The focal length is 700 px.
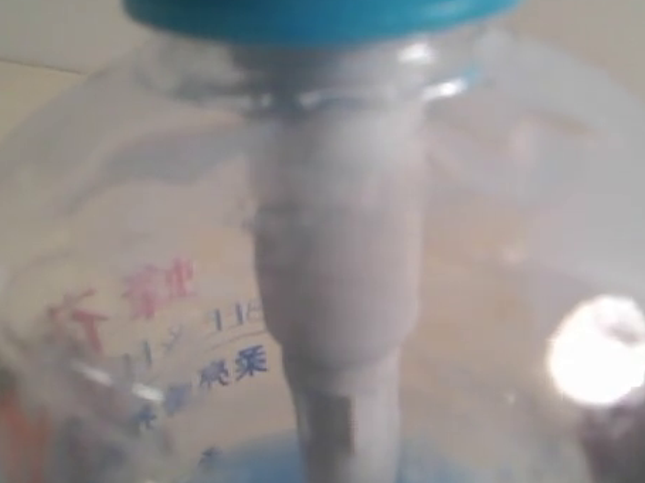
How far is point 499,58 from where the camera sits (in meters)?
0.405

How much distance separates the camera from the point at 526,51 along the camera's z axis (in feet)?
1.317

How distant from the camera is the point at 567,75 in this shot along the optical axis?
0.401 meters

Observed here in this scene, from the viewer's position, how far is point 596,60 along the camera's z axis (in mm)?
393

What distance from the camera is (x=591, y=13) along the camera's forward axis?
37.9 centimetres

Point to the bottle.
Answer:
(535, 244)

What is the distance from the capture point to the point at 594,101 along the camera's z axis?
40.2 centimetres

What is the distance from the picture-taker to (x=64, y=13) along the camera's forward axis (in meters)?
0.466
